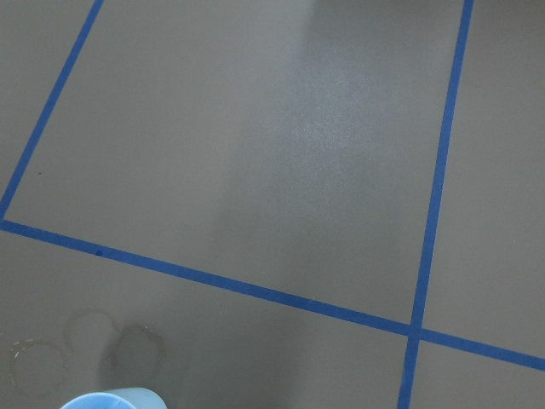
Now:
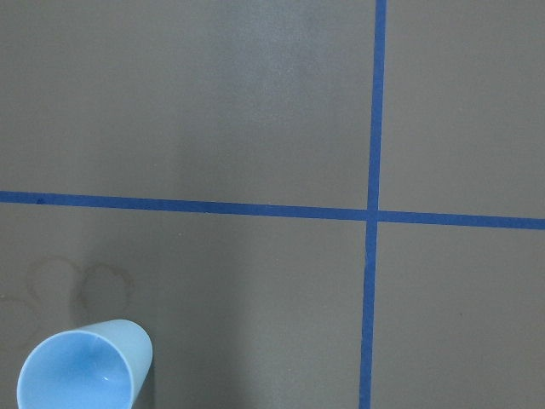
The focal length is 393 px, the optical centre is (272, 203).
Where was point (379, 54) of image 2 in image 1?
[439, 175]
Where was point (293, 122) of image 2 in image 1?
[349, 224]
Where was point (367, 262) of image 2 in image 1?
[403, 381]
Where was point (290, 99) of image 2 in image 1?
[349, 202]
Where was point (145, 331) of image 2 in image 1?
[166, 405]
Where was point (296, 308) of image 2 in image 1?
out of view
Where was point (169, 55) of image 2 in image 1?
[245, 144]
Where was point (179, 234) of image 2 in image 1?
[220, 312]
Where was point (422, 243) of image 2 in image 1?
[464, 371]
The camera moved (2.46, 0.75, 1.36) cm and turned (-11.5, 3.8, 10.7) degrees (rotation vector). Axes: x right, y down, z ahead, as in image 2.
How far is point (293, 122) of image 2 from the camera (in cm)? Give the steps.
Match in image 1: (349, 224)
Lens distortion: small
Without the rotation = (349, 224) rotated by (11.5, -3.8, -10.7) degrees = (318, 133)
Shift in x = 318 - 293 = 25 px
Pixels from centre = 318 - 272 = 46 px
Depth = (focal length · move right - pixels from centre · move ahead) / shift = (393 · 2.46 - 46 · 1.36) / 25 = (966.78 - 62.56) / 25 = 904.22 / 25 = 36.2 cm
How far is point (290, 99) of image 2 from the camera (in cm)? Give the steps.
Match in image 1: (349, 202)
Lens distortion: small
Without the rotation = (349, 202) rotated by (11.5, -3.8, -10.7) degrees = (315, 111)
Shift in x = 315 - 290 = 25 px
Pixels from centre = 315 - 272 = 43 px
Depth = (focal length · move right - pixels from centre · move ahead) / shift = (393 · 2.46 - 43 · 1.36) / 25 = (966.78 - 58.48) / 25 = 908.3 / 25 = 36.3 cm
